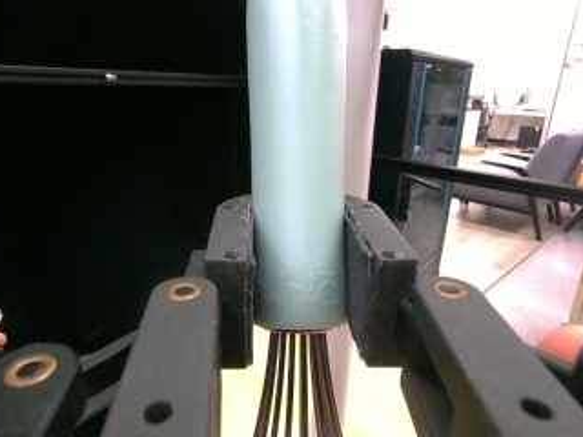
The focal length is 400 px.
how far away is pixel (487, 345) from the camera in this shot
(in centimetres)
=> That's 5.9 cm.
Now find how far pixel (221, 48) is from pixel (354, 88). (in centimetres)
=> 125.5 cm or so.
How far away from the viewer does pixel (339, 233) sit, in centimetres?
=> Looks like 9.4 cm.
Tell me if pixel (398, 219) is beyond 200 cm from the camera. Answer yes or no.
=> no
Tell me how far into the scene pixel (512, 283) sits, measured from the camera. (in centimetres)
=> I'd say 226.2 cm.
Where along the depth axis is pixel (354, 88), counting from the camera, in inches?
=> Around 6.3 in.
